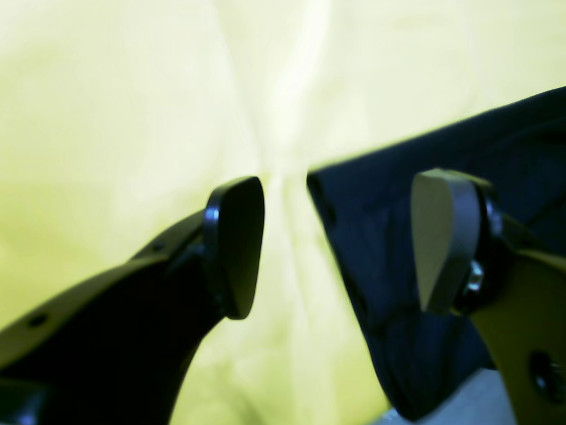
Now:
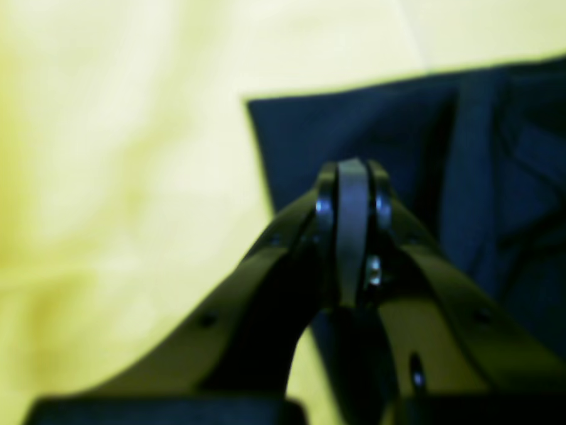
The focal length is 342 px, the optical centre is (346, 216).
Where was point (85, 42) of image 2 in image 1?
[284, 20]
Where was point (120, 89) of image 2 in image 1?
[308, 57]
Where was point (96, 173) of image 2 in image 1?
[301, 111]
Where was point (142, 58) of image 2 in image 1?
[319, 37]
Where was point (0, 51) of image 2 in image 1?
[234, 20]
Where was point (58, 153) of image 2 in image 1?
[277, 95]
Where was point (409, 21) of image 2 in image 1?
[473, 30]
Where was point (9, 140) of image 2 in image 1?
[248, 83]
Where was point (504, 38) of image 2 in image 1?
[528, 49]
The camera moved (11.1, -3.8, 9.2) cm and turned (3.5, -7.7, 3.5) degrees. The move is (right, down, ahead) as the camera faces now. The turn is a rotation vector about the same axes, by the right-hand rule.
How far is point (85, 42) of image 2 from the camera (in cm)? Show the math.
Same point in image 1: (284, 20)
Lens distortion: small
With the camera's turn undone = (284, 20) rotated by (-3.5, 7.7, -3.5) degrees = (321, 52)
Parallax in x = 321 - 85 = 236 px
Pixels from centre = 321 - 346 = -25 px
Depth = (focal length * move right - pixels from centre * move ahead) / parallax = (342 * 11.1 - (-25) * 9.2) / 236 = (3796.2 - (-230)) / 236 = 4026.2 / 236 = 17.1 cm
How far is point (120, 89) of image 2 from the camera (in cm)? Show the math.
Same point in image 1: (308, 57)
Lens distortion: small
With the camera's turn undone = (308, 57) rotated by (-3.5, 7.7, -3.5) degrees = (346, 84)
Parallax in x = 346 - 120 = 226 px
Pixels from centre = 346 - 346 = 0 px
Depth = (focal length * move right - pixels from centre * move ahead) / parallax = (342 * 11.1 - 0 * 9.2) / 226 = (3796.2 - 0) / 226 = 3796.2 / 226 = 16.8 cm
